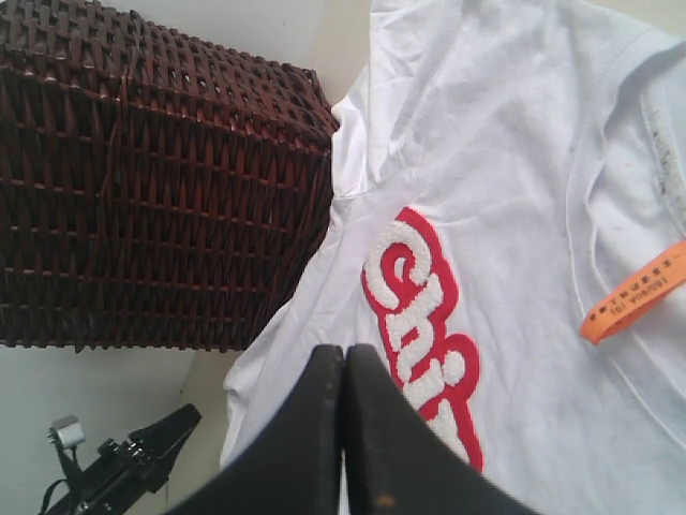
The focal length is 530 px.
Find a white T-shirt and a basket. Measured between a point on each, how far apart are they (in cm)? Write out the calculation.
White T-shirt: pixel (510, 179), depth ≈ 29.4 cm
Basket: pixel (165, 155), depth ≈ 42.9 cm
Difference across the image ≈ 23.9 cm
Depth difference = 42.9 − 29.4 = 13.5 cm
Straight-line distance = √(difference across the image² + depth difference²) = √(23.9² + 13.5²) = 27.4 cm
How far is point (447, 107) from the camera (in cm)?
35.8
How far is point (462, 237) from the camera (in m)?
0.324
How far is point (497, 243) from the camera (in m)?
0.297
